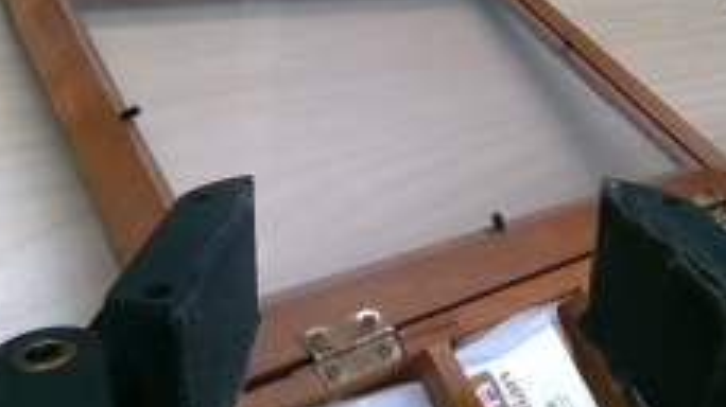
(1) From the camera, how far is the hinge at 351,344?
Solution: Roughly 175 mm.
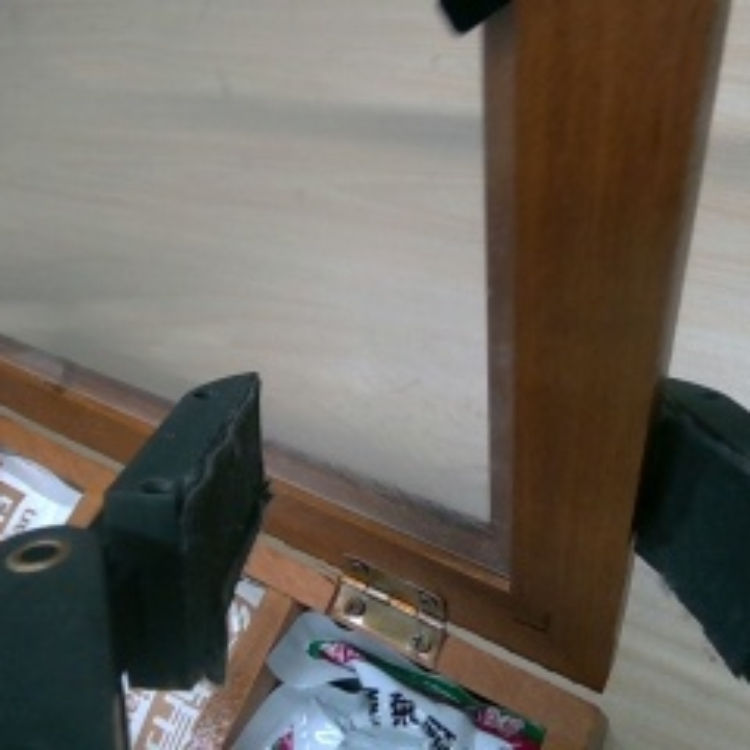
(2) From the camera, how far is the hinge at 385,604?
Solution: Roughly 137 mm.
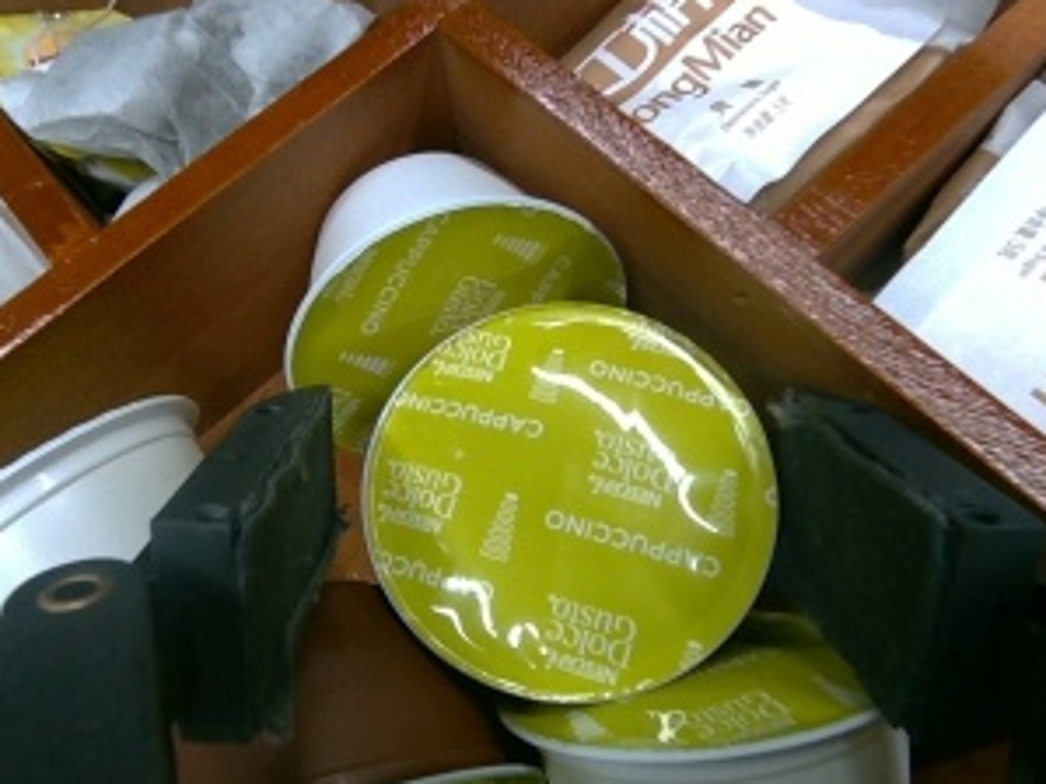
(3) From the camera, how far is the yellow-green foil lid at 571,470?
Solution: Roughly 97 mm.
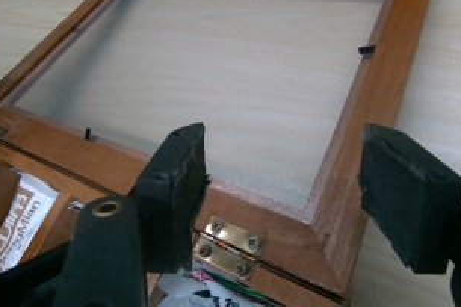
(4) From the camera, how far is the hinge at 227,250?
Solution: Roughly 117 mm.
